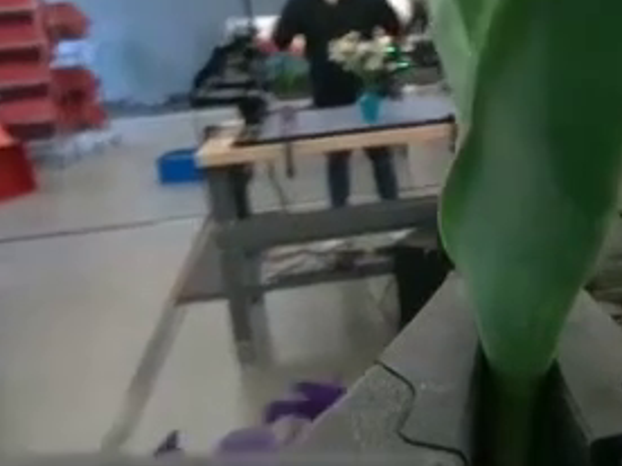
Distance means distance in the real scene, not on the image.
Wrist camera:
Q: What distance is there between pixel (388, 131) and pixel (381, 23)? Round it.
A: ~0.8 meters
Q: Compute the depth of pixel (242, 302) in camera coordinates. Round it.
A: ~3.0 meters
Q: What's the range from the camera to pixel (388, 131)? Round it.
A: ~2.5 meters
